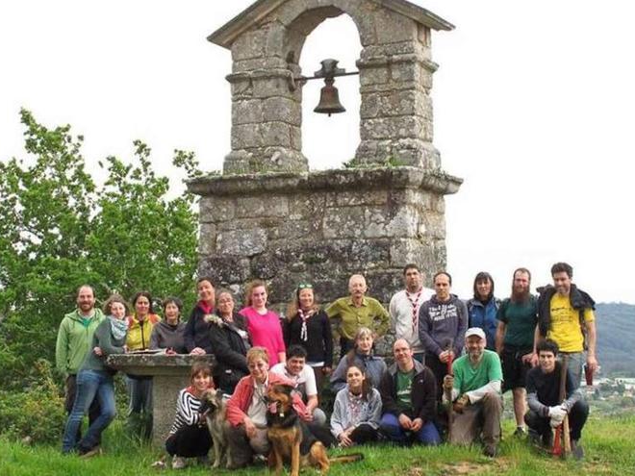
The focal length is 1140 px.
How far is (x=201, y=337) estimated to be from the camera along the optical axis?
31.9ft

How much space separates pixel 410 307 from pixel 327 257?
1.23 meters

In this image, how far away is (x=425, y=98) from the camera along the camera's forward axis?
11.2 metres

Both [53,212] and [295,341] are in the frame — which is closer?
[295,341]

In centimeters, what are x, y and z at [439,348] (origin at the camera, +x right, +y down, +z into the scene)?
(105, 95, 989)

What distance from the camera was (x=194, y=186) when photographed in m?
11.3

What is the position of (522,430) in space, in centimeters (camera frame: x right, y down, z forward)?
(179, 168, 1004)

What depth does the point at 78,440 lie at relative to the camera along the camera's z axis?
1012 centimetres

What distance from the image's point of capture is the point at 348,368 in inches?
382

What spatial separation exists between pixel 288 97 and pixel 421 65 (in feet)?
4.54

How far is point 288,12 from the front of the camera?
11.3 metres

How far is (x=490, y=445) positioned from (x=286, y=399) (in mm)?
1825

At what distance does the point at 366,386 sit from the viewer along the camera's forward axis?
9746 mm

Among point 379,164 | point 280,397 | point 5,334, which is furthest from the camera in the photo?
point 5,334

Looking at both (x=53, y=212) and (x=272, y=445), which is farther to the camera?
(x=53, y=212)

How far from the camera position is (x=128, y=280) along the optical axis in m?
21.7

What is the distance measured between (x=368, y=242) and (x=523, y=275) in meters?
1.54

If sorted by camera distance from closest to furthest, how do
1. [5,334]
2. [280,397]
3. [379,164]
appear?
[280,397] < [379,164] < [5,334]

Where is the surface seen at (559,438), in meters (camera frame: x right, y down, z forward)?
(1.97, 1.64, 9.38)

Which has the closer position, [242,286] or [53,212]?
[242,286]

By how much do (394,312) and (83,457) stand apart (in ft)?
9.67

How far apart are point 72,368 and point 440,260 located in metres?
3.73

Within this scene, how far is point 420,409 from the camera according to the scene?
9624mm
